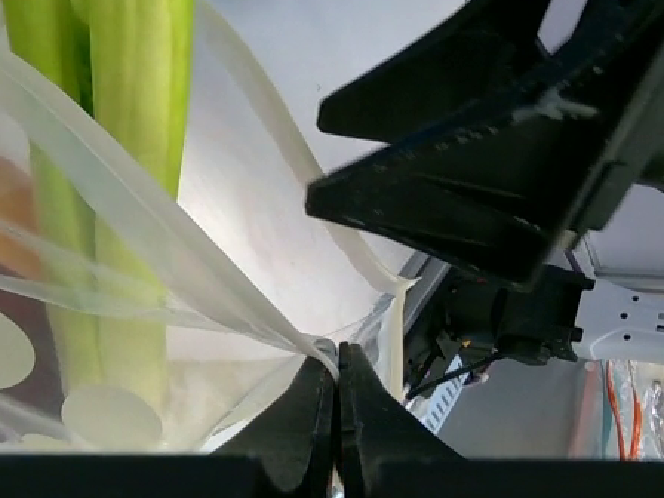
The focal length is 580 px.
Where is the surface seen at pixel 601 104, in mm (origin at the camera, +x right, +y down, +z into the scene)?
(74, -40, 158)

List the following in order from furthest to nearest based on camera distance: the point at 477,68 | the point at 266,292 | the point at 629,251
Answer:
the point at 629,251 > the point at 266,292 > the point at 477,68

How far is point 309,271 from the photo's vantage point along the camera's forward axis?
0.48m

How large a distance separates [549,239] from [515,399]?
1.914 ft

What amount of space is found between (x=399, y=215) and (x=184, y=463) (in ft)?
0.55

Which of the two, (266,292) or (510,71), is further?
(266,292)

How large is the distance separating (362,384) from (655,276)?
0.85m

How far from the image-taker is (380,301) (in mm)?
536

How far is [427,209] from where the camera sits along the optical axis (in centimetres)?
19.3

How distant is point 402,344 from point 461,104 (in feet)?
1.15

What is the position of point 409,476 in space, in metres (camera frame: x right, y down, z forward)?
(0.005, 0.014, 0.034)

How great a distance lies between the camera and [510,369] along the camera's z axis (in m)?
0.70

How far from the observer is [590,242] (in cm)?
84.8

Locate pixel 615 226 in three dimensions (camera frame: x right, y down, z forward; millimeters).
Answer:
(403, -32, 808)

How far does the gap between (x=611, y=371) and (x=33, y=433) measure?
29.67 inches

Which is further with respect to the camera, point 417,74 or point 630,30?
point 417,74

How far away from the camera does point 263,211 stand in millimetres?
449

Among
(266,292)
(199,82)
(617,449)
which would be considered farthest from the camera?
(617,449)

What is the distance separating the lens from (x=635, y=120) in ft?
0.51

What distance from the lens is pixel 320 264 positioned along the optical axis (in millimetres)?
490

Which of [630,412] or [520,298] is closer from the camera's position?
[520,298]

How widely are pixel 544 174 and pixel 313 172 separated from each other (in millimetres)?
298

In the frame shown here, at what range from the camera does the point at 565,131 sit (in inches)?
6.72
